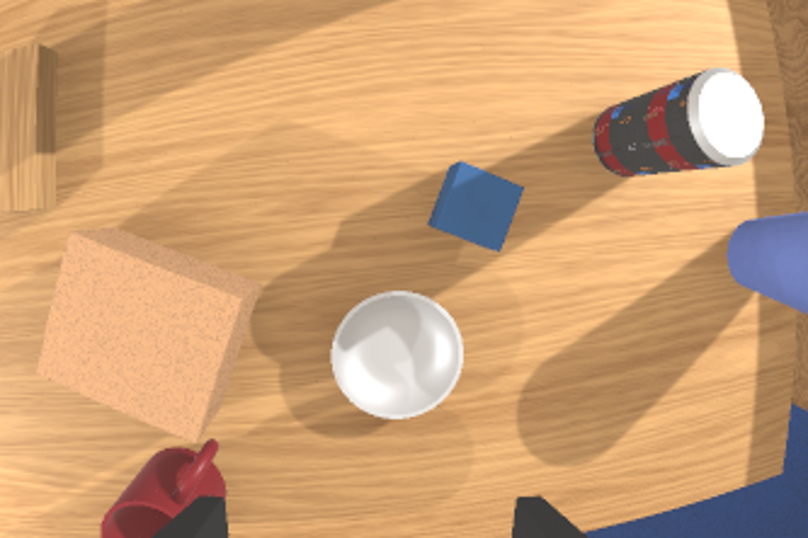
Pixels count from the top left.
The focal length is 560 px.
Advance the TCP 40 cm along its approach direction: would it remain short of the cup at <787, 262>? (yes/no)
no
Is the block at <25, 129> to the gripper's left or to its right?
Hmm, left.
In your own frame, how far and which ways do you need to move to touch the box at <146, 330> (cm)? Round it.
Move 13 cm left, 1 cm up and 17 cm forward.
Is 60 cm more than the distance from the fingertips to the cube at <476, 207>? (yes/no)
yes
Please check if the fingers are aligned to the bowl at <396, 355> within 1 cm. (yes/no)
no
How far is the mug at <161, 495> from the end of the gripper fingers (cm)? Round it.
roughly 23 cm
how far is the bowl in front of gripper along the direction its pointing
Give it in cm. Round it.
Something like 24 cm.
